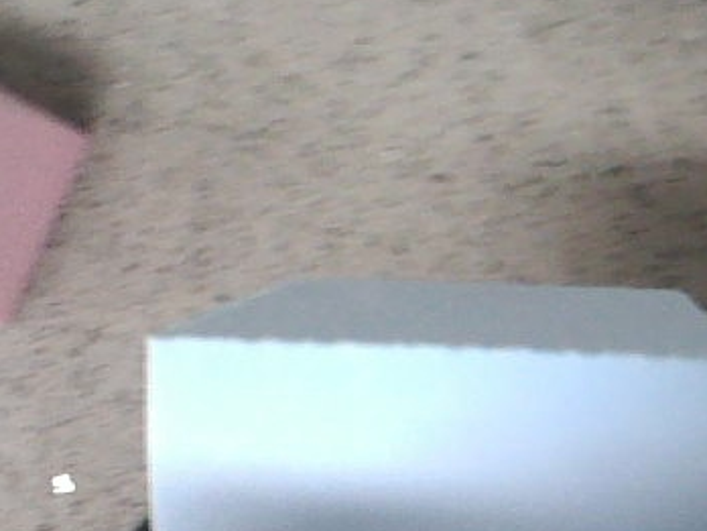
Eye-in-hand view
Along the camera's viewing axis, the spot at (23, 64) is 29.9 cm out.
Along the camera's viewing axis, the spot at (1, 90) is 29.7 cm out.
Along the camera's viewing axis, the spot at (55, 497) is 28.6 cm out.
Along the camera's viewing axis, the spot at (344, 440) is 9.7 cm out.
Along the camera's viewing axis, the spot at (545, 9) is 24.7 cm out.
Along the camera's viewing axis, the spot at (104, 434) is 28.2 cm out.
